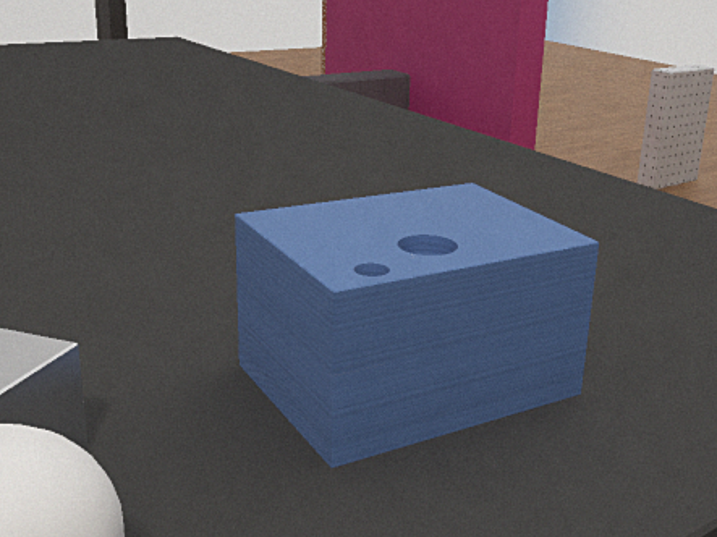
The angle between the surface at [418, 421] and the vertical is 0 degrees.
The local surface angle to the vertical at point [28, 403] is 0 degrees.
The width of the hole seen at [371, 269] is 0.5 inches.
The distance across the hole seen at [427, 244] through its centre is 1.0 inches.
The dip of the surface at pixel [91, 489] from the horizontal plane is 54 degrees.
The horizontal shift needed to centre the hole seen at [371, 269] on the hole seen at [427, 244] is 1.5 inches.
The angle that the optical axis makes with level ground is 22 degrees.
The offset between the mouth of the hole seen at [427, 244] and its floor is 0.3 inches.
